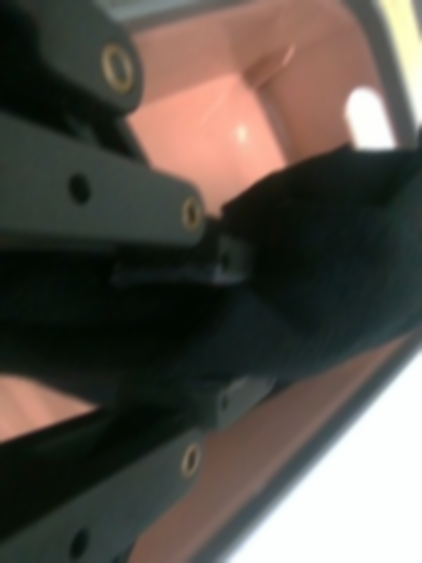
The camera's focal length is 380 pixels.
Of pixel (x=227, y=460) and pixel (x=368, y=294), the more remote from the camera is pixel (x=227, y=460).
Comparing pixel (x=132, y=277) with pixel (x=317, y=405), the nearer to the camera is pixel (x=132, y=277).
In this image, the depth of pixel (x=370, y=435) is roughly 314 mm.
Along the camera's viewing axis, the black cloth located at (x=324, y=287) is 92 mm out.
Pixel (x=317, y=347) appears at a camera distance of 92 mm.
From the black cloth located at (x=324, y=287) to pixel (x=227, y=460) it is 131 mm.
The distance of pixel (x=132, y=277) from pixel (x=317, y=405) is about 145 mm.
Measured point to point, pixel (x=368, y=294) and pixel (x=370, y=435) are 274 mm apart.
